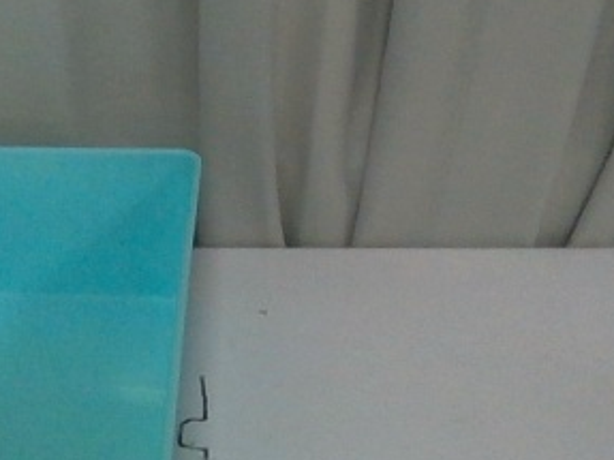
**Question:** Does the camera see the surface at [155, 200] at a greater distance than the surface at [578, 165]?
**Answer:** No.

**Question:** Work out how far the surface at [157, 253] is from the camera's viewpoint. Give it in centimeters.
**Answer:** 52.0 cm.

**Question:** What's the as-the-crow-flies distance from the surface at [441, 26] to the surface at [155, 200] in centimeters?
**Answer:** 19.4 cm.

